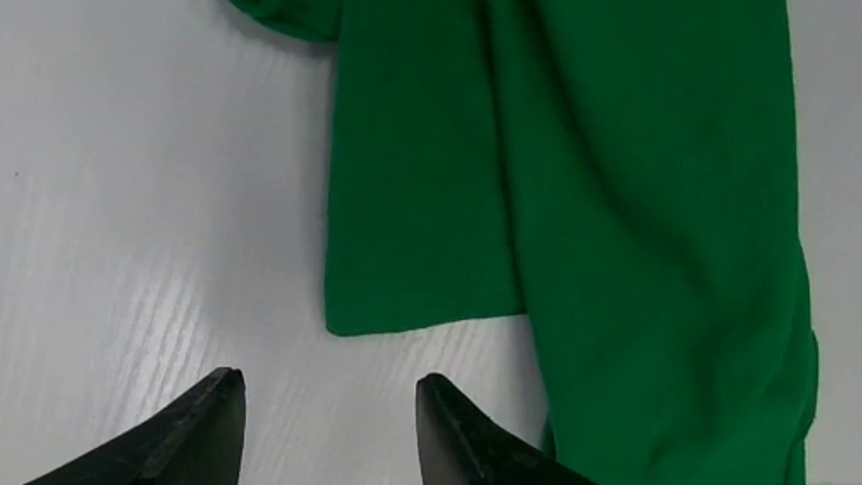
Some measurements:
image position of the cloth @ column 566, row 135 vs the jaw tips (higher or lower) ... Higher.
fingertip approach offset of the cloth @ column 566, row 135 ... 88 mm.
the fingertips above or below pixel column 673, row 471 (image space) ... Above.
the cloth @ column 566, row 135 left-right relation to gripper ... Right.
